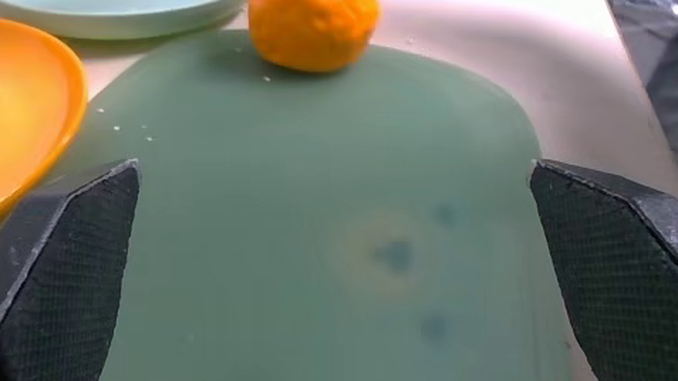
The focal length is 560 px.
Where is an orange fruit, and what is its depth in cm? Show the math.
Pixel: (314, 6)
Opposite edges: (249, 9), (378, 9)
Size in the image = 378 - 249 = 129 px
True size ≈ 6.6 cm
Depth = focal length × true size / size in the image = 560 × 6.6 / 129 = 28.7 cm
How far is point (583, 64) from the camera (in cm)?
33.1
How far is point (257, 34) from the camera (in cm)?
28.6
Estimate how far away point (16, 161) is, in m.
0.23
